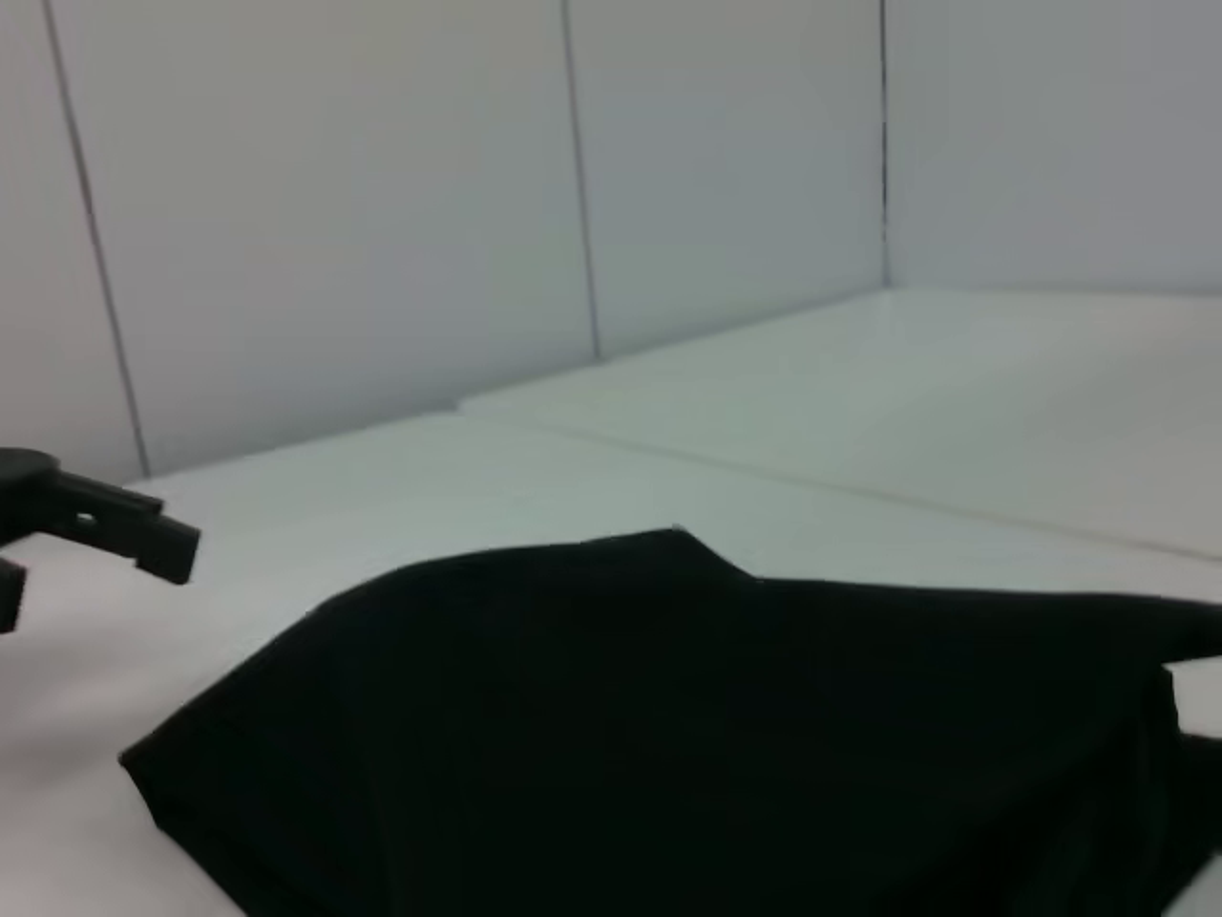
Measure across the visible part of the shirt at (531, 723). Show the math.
True size ≈ 32.2 cm
Opposite edges: (165, 723), (1177, 723)
Size in pixels = 1177 - 165 = 1012 px
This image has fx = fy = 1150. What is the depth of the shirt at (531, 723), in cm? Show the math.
Distance from the camera = focal length × true size / size in pixels = 1150 × 32.2 / 1012 = 36.6 cm
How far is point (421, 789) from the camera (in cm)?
34.3
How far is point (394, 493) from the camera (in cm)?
69.0
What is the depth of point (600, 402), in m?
0.881
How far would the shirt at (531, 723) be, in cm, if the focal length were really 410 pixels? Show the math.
Distance from the camera = focal length × true size / size in pixels = 410 × 32.2 / 1012 = 13.0 cm
